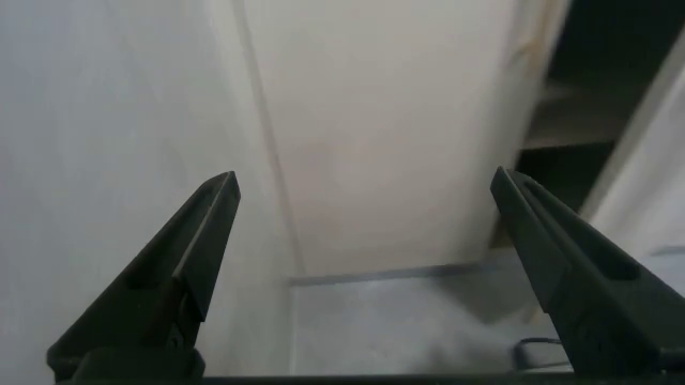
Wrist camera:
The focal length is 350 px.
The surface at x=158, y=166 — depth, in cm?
It's about 26.6 cm away.

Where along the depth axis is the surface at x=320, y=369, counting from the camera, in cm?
The surface at x=320, y=369 sits about 71.0 cm away.

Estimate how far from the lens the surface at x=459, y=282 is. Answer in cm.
83.3 cm, roughly.

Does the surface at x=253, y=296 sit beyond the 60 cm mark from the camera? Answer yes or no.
No.

